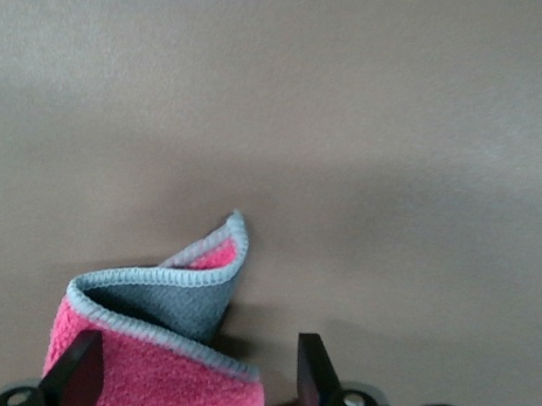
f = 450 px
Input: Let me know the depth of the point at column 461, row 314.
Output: That's 7 in.
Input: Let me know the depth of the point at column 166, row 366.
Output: That's 6 in.
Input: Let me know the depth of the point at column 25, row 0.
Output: That's 6 in.
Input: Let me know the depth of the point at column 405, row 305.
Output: That's 7 in.
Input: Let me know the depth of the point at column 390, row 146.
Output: That's 7 in.
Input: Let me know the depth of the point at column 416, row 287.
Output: That's 7 in.
